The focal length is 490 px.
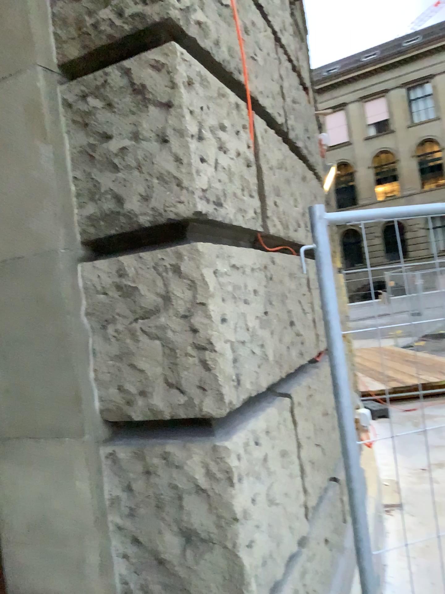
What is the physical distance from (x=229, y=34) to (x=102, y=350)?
1.13 m

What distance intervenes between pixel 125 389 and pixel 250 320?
419 mm

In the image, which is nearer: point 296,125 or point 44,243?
point 44,243

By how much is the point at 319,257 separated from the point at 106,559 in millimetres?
993

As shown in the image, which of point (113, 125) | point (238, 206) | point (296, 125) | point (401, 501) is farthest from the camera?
point (401, 501)

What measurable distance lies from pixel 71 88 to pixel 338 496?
195 cm

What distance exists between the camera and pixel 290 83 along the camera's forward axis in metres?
2.54

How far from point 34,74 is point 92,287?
606 millimetres

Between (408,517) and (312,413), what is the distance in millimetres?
2183

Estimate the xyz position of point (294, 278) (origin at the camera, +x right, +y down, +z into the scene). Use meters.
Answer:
(0.30, -0.05, 2.02)

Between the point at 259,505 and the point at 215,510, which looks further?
the point at 259,505

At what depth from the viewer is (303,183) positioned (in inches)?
101

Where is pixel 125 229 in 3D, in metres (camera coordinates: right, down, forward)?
(-0.26, -0.17, 1.34)

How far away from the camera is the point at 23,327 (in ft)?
4.60

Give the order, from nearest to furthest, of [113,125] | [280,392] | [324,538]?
1. [113,125]
2. [280,392]
3. [324,538]

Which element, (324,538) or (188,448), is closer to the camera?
(188,448)

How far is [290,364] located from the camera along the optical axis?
1.84 m

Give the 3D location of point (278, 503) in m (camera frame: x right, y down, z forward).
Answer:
(0.17, 0.63, 1.47)

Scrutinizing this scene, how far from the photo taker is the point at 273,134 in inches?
80.4

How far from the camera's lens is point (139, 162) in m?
1.29

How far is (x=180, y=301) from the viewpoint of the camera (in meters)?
1.25

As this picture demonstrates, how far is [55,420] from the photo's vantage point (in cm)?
136

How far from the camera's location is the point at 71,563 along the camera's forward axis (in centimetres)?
135
